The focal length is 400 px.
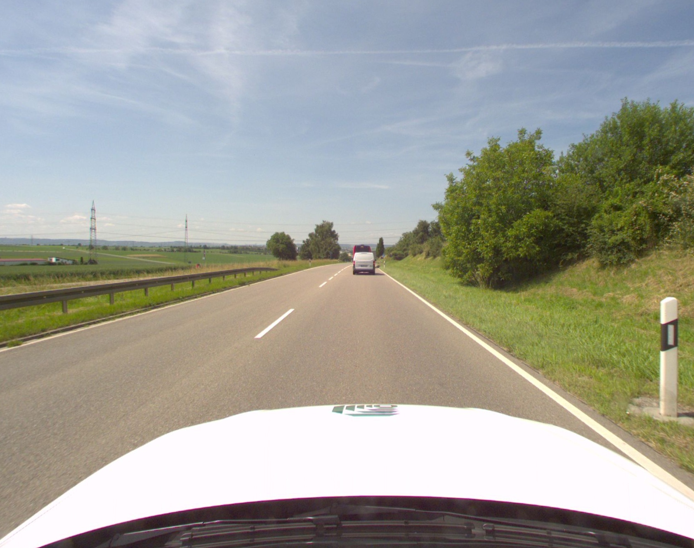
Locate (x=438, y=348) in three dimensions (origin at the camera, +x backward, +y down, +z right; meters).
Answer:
(-6.51, 1.18, 1.49)

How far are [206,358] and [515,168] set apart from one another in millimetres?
15890

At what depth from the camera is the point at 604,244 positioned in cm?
1385

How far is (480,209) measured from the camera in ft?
60.4

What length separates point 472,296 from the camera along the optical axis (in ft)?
43.4

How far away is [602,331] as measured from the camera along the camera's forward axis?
269 inches

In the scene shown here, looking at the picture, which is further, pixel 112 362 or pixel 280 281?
pixel 280 281

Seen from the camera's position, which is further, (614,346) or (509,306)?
(509,306)

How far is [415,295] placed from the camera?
15.1m

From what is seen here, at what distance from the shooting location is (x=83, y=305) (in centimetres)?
1232

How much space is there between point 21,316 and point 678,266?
17.5 meters

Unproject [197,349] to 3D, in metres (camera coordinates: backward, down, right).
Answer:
(-6.70, 1.21, -2.44)

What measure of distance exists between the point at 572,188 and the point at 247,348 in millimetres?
18527

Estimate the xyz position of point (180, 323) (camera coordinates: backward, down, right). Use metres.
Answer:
(-9.47, 1.12, -3.84)

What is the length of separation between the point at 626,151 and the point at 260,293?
17.0 meters

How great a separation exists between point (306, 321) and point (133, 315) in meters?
4.98

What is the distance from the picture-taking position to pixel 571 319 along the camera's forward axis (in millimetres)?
8001

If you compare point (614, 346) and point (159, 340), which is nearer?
point (614, 346)

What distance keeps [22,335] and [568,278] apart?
1638 centimetres

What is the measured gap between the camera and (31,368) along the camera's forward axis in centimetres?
583

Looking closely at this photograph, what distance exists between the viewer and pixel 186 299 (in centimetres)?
1453

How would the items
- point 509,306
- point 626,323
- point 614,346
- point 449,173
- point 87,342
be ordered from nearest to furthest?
point 614,346 < point 87,342 < point 626,323 < point 509,306 < point 449,173

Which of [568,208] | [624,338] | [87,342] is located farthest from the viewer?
[568,208]
